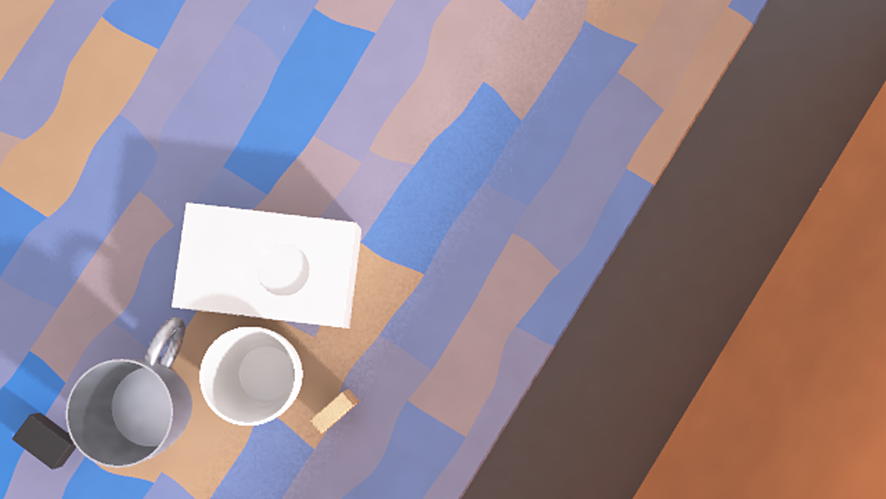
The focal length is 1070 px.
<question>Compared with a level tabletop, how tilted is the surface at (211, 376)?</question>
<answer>Around 86 degrees</answer>
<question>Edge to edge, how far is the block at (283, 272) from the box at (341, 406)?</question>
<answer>Around 0.050m</answer>
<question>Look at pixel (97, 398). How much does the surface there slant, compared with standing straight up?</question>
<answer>Around 6 degrees</answer>
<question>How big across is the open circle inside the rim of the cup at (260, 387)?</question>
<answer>Around 0.069m</answer>
